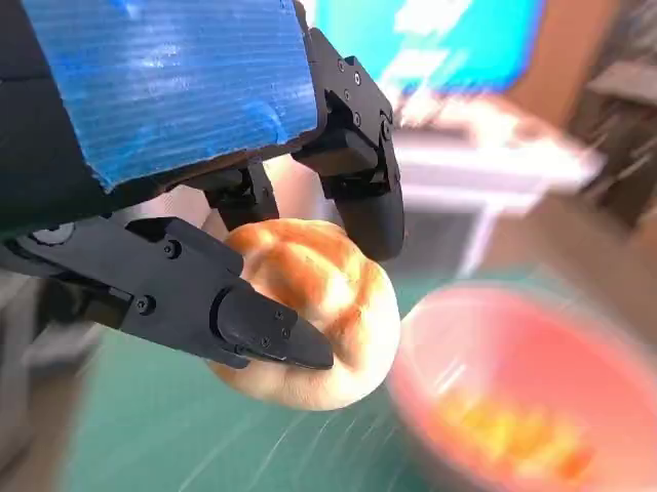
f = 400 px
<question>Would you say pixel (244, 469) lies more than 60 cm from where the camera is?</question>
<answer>no</answer>
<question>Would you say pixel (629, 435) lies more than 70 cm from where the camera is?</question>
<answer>no</answer>
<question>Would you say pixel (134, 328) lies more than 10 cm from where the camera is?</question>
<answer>no</answer>
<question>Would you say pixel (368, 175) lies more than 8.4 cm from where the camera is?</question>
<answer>yes</answer>
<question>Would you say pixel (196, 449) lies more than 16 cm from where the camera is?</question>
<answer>yes</answer>
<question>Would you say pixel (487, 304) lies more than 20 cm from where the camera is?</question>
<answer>yes</answer>
